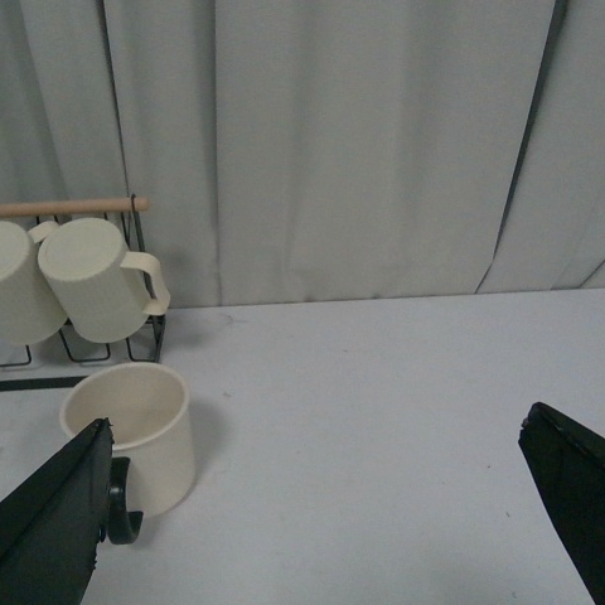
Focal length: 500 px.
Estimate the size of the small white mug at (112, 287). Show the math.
True span ~ 11.8 cm
Edges: (74, 221), (137, 330)
Span in the image = sqrt((137 - 74)**2 + (330 - 221)**2) = 126 px
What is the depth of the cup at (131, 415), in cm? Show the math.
True span ~ 11.7 cm
Edges: (96, 373), (191, 486)
Span in the image = sqrt((191 - 96)**2 + (486 - 373)**2) = 148 px
Depth = focal length * true span / span in the image = 500 * 11.7 / 148 = 39.5 cm
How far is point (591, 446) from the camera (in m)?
0.082
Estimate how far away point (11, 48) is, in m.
0.461
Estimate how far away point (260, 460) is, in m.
0.432
